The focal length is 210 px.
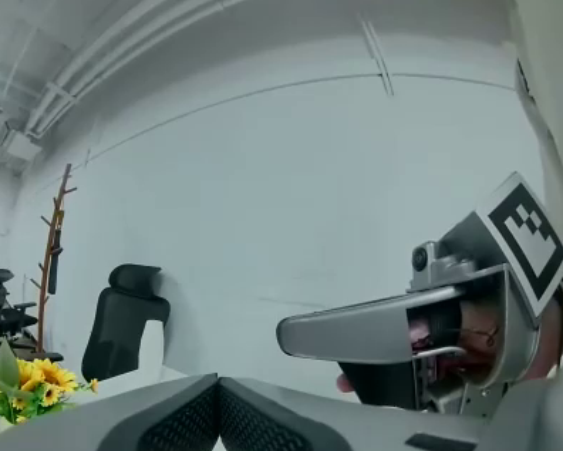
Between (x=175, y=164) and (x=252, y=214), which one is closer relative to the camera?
(x=252, y=214)

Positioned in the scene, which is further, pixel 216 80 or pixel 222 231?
pixel 216 80

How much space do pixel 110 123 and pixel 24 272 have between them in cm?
257.5

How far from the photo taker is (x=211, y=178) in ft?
3.457

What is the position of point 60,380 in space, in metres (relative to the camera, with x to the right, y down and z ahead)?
(-0.348, 0.246, 0.167)

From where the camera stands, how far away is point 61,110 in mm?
1537

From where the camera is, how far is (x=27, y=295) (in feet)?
4.769

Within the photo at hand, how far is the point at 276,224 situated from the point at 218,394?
2.685 feet

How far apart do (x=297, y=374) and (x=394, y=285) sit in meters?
0.472

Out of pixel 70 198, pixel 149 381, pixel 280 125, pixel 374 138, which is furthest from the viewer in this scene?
pixel 70 198

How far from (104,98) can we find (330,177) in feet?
9.361

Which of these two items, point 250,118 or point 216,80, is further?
point 216,80

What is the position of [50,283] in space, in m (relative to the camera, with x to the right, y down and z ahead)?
(-1.309, 0.286, 0.744)

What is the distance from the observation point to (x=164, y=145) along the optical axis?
1247 mm

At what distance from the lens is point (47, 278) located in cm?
74.3

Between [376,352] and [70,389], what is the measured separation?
417 millimetres

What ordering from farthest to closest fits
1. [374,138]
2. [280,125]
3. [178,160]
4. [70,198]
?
[70,198] → [178,160] → [280,125] → [374,138]

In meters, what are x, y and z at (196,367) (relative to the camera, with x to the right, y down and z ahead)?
(-0.352, 0.633, 0.764)

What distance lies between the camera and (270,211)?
0.917 m

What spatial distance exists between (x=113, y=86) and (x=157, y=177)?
6.793 feet

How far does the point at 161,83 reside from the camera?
60.55 inches

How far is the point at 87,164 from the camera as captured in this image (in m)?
1.576

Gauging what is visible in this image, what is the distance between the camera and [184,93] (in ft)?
4.489
